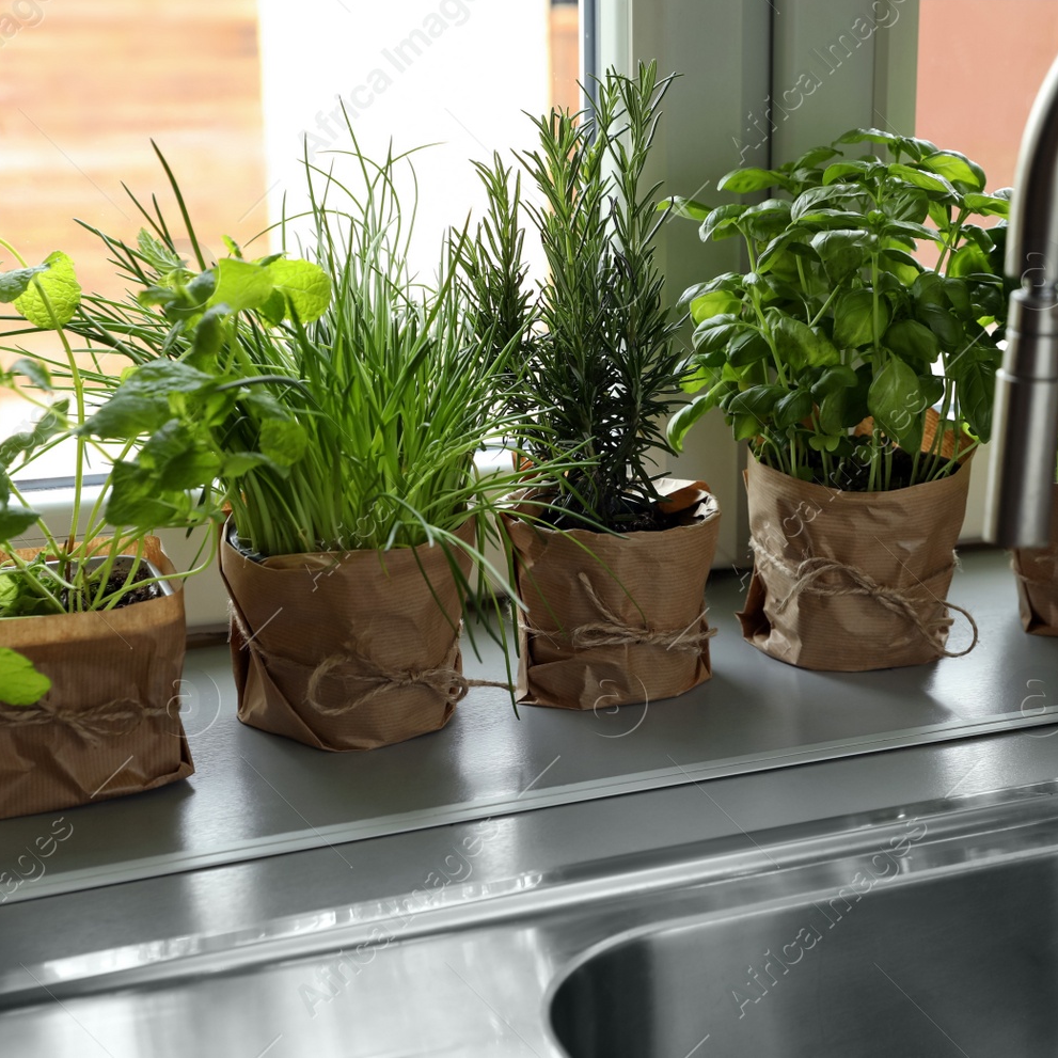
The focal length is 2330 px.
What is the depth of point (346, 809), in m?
1.07
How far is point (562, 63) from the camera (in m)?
1.28
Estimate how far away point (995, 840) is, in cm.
107.4
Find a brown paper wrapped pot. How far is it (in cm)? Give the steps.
Location: (347, 642)
Edge pixels: (232, 635), (460, 652)
Span in the image = √((460 − 232)² + (652 − 635)²) = 229 px
Physical span ≈ 10.8 cm
Distance from the camera = focal length × physical span ÷ span in the image = 2330 × 10.8 ÷ 229 = 109.9 cm
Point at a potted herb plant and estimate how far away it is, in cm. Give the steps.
Location: (595, 411)
Edge pixels: (569, 114), (616, 704)
Span in the image = √((616 − 569)² + (704 − 114)²) = 592 px
Physical span ≈ 29.4 cm
Distance from the camera = focal length × physical span ÷ span in the image = 2330 × 29.4 ÷ 592 = 115.7 cm
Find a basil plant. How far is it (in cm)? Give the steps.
Location: (853, 314)
Edge pixels: (816, 482), (894, 136)
Span in the image = √((894 − 816)² + (482 − 136)²) = 355 px
Physical span ≈ 17.6 cm
Distance from the camera = focal length × physical span ÷ span in the image = 2330 × 17.6 ÷ 355 = 115.5 cm
